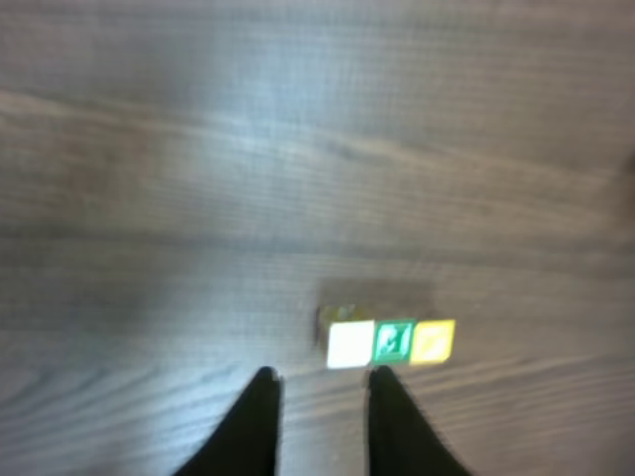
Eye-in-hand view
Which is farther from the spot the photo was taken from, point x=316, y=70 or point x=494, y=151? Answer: Ranking point x=316, y=70 and point x=494, y=151 by depth, the farther comes out as point x=494, y=151.
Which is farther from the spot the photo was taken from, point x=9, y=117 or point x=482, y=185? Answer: Ranking point x=9, y=117 and point x=482, y=185 by depth, the farther comes out as point x=482, y=185.
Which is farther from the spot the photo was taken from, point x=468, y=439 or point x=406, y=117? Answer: Ranking point x=468, y=439 and point x=406, y=117 by depth, the farther comes out as point x=468, y=439.
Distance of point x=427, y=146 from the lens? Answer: The z-distance from the camera to point x=427, y=146 is 29.3 centimetres.
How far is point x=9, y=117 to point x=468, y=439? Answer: The distance separating point x=9, y=117 and point x=468, y=439 is roughly 40.3 centimetres.
